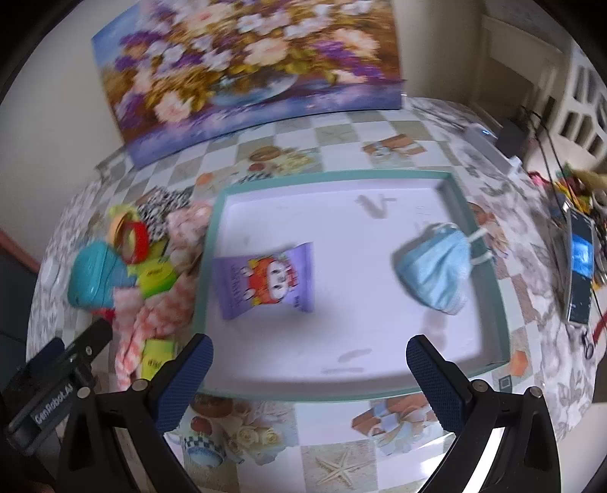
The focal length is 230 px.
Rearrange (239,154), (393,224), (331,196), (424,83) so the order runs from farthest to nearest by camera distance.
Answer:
(424,83) → (239,154) → (331,196) → (393,224)

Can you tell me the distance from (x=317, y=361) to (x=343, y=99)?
1.403 feet

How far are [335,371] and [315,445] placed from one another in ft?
0.247

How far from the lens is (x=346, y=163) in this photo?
11.74 inches

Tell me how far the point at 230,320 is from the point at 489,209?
1.159 ft

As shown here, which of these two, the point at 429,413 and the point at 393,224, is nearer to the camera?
the point at 429,413

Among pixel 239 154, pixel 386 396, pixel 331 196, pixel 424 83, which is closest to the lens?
pixel 386 396

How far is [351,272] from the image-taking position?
230 millimetres

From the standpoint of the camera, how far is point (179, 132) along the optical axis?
1.180 ft

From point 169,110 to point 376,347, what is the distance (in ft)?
1.711

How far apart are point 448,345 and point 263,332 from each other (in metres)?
0.180

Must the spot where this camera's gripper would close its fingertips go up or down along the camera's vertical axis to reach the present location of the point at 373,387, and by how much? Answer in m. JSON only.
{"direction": "down", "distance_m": 0.070}

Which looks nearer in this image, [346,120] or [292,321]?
[292,321]

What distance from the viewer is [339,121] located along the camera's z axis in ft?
1.147

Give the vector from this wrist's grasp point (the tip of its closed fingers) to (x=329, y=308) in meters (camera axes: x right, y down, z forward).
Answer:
(0.019, 0.002, 0.088)

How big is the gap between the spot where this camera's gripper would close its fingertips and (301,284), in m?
0.083

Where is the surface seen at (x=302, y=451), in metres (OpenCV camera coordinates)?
(-0.005, 0.167, 0.164)

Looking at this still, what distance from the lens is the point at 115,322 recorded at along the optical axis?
7.75 inches

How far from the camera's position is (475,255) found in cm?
20.4

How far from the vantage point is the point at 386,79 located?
0.313 meters

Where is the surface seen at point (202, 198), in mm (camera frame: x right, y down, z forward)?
(-155, -101, 309)

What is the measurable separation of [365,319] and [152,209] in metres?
0.265

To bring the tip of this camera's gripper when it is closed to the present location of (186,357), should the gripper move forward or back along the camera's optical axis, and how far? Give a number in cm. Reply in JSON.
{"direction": "back", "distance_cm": 4.8}

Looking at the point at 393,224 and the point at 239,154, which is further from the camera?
the point at 239,154

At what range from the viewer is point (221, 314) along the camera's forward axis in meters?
0.226

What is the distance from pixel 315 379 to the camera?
7.53 inches

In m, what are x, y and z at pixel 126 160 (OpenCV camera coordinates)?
(-0.459, -0.271, 0.412)
